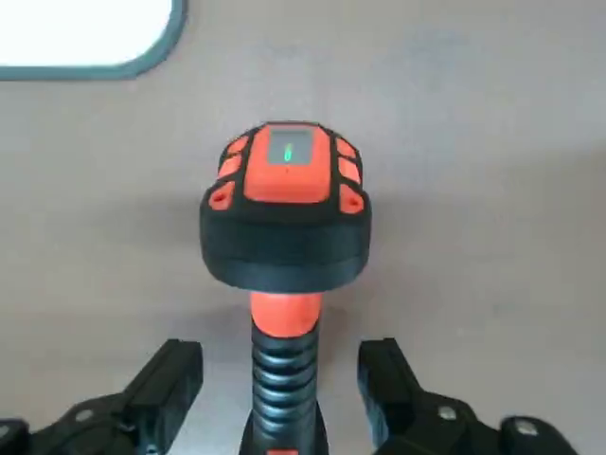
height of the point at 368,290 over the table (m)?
0.000

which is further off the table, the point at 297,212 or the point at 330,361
point at 297,212

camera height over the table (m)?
0.221

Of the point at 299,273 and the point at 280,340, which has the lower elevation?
point at 280,340

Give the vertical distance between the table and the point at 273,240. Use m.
0.101

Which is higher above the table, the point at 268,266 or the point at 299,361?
point at 268,266

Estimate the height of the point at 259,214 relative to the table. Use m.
0.096

